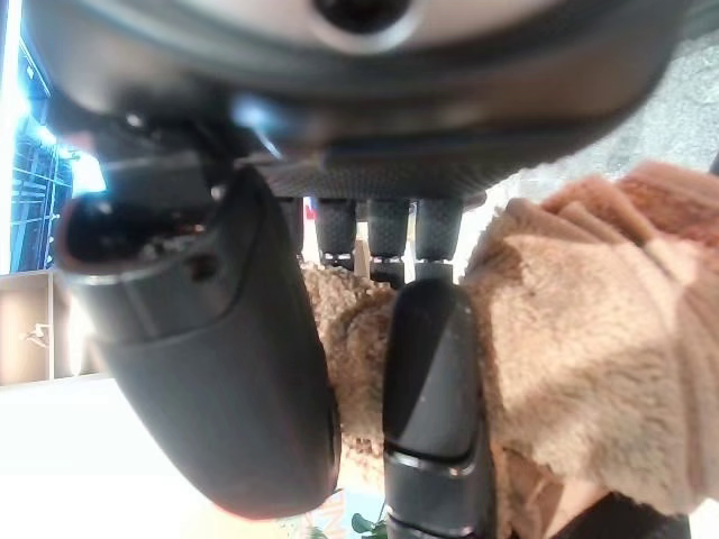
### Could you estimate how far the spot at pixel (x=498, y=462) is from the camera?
9.3cm

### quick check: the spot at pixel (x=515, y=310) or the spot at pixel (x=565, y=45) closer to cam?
The spot at pixel (x=565, y=45)

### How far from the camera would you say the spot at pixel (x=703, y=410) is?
7.9cm

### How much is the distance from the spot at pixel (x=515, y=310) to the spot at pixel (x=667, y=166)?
6.4cm

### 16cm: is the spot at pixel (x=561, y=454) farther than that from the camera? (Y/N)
N

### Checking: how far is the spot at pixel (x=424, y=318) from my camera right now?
7.8cm

